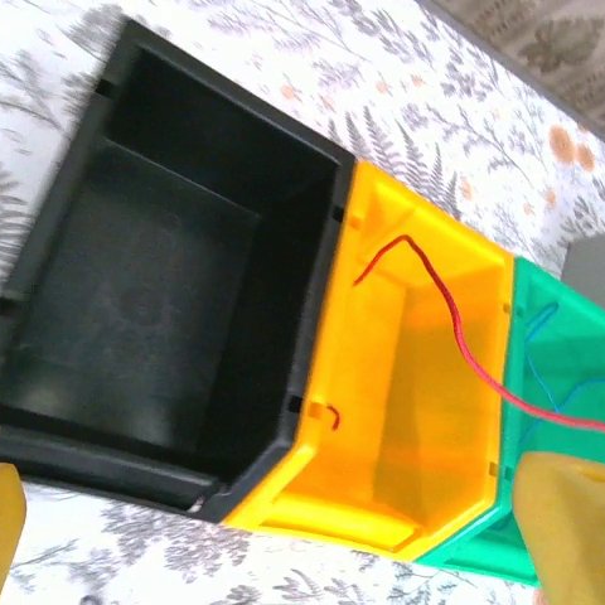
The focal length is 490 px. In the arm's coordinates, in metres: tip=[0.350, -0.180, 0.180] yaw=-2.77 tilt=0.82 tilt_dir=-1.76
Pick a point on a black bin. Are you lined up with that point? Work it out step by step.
Black bin: at (164, 290)
Going straight down, the gripper lands at: (115, 446)
Gap right in the picture ≈ 0.031 m
Gap up in the picture ≈ 0.077 m
Picture right, in the arm's axes = (cos(yaw), sin(yaw)) = (cos(-2.77), sin(-2.77)) = (-0.932, -0.363)
Picture up, in the arm's axes = (-sin(yaw), cos(yaw)) = (0.363, -0.932)
Move = gap right × picture right + gap up × picture up = 0.031 × (-0.932, -0.363) + 0.077 × (0.363, -0.932) = (-0.001, -0.083) m
Target = tip + move = (0.350, -0.180) + (-0.001, -0.083) = (0.349, -0.263) m
Distance to move = √((-0.001)² + (-0.083)²) = 0.083 m
Lined up (within 0.02 m)? 0.083 ≥ 0.02, so no
